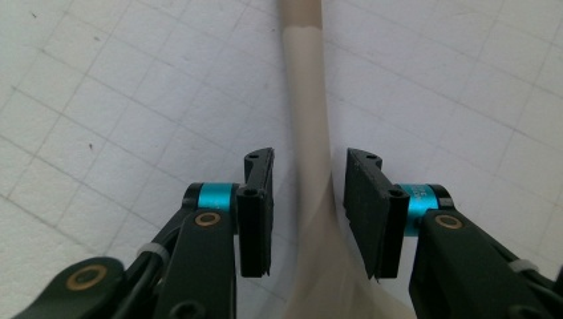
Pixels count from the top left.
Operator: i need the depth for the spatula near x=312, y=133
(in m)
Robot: The depth is 0.114 m.
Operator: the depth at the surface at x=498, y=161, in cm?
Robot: The depth is 11.2 cm.
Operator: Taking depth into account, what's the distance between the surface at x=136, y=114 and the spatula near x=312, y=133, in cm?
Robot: Around 7.4 cm, point to point.
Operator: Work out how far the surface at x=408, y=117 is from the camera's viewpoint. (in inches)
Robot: Roughly 4.5 in.
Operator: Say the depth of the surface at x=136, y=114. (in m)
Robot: Somewhere near 0.120 m.
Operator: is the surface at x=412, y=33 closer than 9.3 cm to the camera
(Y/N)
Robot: N
